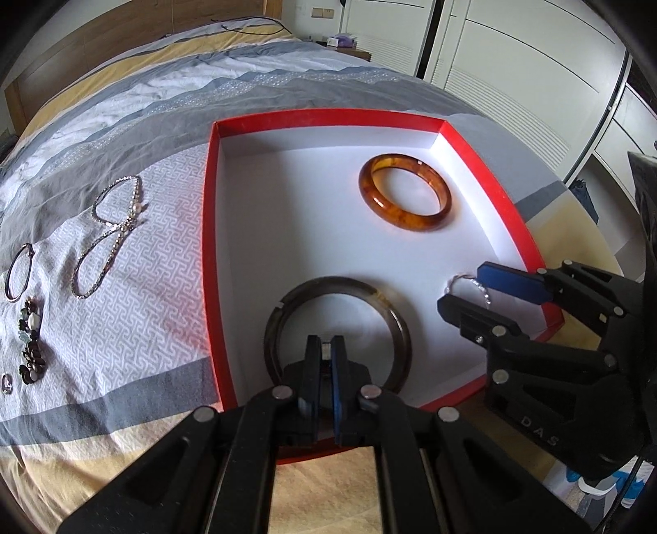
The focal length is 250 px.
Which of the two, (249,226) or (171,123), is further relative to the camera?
(171,123)

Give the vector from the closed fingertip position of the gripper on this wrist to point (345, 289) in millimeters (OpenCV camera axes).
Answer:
(11, -28, 7)

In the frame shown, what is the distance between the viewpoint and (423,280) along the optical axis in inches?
5.92

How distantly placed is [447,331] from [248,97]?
343mm

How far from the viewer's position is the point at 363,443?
65 mm

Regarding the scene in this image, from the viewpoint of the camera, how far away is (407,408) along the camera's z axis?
7.2 cm

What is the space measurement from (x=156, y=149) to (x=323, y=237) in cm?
20.5

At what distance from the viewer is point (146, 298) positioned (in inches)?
4.76

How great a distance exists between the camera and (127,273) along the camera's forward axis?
12.9 cm

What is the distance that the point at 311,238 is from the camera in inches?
6.08

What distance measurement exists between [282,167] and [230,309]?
120 millimetres

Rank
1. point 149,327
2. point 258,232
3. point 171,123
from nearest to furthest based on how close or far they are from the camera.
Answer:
point 149,327, point 258,232, point 171,123

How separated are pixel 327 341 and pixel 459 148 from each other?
198 millimetres

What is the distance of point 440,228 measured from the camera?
173 mm

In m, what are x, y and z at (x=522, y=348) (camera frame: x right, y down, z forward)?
(0.084, 0.030, 0.080)

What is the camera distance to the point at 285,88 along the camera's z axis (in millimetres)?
279

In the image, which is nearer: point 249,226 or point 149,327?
point 149,327

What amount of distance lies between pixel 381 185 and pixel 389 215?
0.118ft

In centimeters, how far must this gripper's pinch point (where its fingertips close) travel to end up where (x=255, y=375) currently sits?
4.0

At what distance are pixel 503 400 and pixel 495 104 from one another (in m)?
1.248

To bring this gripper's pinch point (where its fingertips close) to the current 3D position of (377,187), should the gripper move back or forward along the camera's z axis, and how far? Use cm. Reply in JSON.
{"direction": "forward", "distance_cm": 5.1}

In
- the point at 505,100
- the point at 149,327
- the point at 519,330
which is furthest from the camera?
the point at 505,100

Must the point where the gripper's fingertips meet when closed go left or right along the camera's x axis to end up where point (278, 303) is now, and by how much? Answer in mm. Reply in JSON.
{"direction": "left", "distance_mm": 23}

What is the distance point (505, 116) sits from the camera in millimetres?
716

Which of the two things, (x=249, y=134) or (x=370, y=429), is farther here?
(x=249, y=134)

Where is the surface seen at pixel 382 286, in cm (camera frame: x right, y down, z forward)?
(3.4, 0.6, 14.5)

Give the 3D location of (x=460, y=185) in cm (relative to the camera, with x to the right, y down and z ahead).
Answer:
(12.4, -8.4, 19.6)
